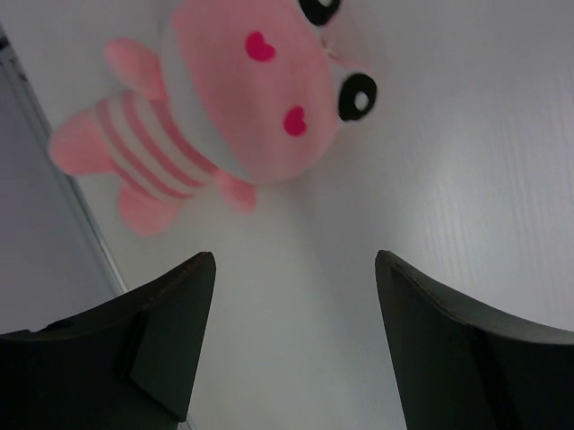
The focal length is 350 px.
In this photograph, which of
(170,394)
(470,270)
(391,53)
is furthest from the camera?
(470,270)

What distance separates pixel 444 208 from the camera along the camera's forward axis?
239 mm

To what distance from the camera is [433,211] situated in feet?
0.791

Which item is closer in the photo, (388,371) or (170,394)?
(170,394)

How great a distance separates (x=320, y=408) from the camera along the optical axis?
12.89 inches

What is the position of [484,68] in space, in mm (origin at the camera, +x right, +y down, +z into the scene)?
(115, -88, 206)

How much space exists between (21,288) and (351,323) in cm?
31.2

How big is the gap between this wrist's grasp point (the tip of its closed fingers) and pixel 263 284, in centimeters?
15.7

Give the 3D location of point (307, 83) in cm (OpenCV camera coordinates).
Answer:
(0.8, -6.7, 17.7)

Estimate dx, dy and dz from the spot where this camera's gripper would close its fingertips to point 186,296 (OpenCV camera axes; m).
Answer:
(-0.034, 0.006, -0.039)

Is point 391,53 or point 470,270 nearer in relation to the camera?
point 391,53

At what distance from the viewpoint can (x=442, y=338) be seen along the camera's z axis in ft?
0.260

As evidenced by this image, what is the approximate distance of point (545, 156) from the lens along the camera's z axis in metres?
0.212

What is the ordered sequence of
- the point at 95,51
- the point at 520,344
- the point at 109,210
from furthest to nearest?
1. the point at 109,210
2. the point at 95,51
3. the point at 520,344

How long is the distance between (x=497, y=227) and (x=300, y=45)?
173 mm

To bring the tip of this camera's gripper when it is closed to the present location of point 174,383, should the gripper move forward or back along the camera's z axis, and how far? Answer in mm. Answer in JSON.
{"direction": "back", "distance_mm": 49}

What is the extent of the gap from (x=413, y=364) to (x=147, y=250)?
0.915 ft

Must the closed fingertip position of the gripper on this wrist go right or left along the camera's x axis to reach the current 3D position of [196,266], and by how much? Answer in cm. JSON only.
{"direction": "left", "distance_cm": 3.4}

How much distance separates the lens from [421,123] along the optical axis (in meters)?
0.225

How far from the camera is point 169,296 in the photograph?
96 millimetres

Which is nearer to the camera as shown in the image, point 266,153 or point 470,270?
point 266,153

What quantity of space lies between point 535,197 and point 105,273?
0.392m

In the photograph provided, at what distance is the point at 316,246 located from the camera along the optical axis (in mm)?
274

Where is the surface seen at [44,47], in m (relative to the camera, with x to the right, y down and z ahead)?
(-0.201, -0.137, 0.282)

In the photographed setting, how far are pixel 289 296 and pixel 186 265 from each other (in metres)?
0.182

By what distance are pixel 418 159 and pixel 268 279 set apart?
15.2 centimetres

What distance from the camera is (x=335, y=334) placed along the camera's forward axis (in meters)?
0.295
